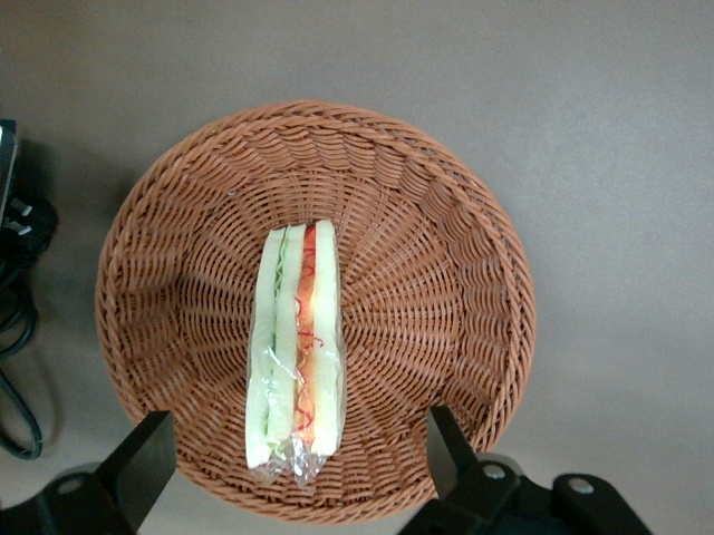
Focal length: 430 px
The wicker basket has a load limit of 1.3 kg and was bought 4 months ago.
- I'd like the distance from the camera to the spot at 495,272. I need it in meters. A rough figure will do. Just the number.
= 0.28
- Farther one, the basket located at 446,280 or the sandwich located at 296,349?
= basket
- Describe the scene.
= A round woven basket sits on a plain grey surface with a sandwich in clear wrapping inside it. Black gripper fingers reach in from the bottom edge of the view. Some black cable and a dark device are at the left edge.
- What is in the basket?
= A wrapped sandwich is in the basket.
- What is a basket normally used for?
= It is used for holding or carrying things such as food.
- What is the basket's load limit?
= 1.3 kg
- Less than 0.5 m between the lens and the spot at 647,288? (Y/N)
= Y
